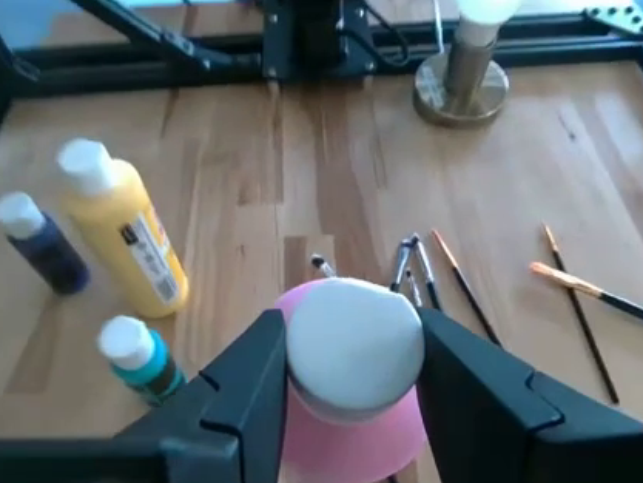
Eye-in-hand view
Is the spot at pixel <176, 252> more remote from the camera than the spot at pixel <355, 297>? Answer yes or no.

Yes.

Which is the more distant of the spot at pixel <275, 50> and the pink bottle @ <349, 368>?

The spot at pixel <275, 50>.

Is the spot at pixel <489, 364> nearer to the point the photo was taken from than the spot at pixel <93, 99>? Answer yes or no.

Yes.

